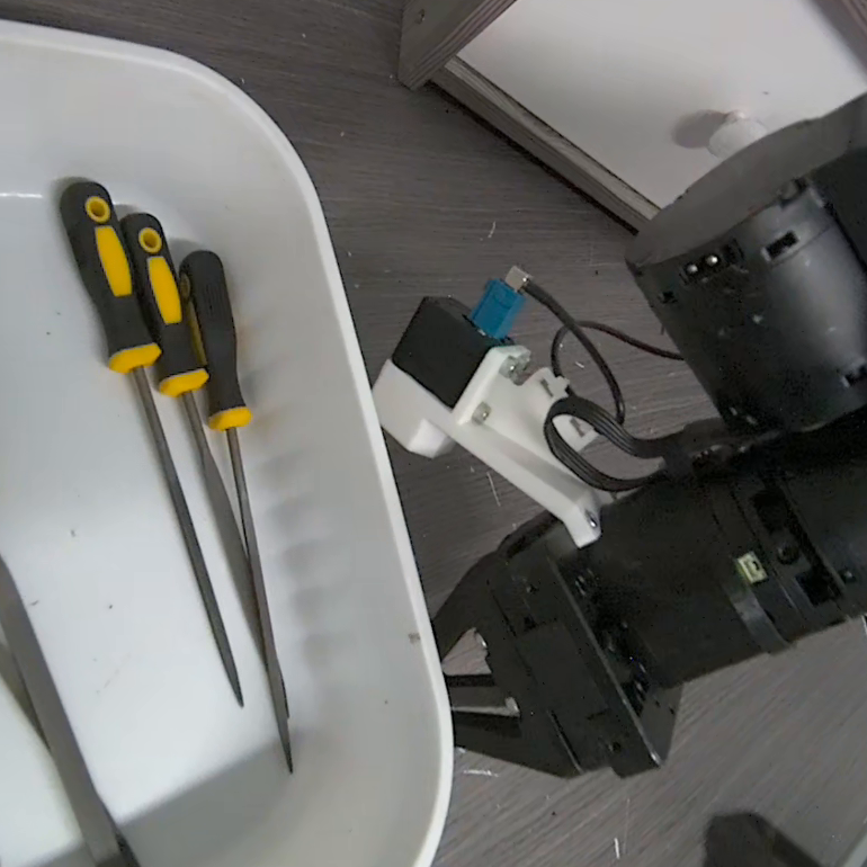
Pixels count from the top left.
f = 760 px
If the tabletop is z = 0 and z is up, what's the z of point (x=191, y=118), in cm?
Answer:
5.3 centimetres
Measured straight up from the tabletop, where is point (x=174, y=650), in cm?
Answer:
0.0 centimetres
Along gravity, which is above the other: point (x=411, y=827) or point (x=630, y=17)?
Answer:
Point (x=630, y=17)
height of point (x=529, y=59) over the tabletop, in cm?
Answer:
4.7 centimetres
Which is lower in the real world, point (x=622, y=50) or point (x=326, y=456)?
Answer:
Point (x=326, y=456)
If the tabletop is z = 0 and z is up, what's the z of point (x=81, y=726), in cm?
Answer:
0.0 centimetres
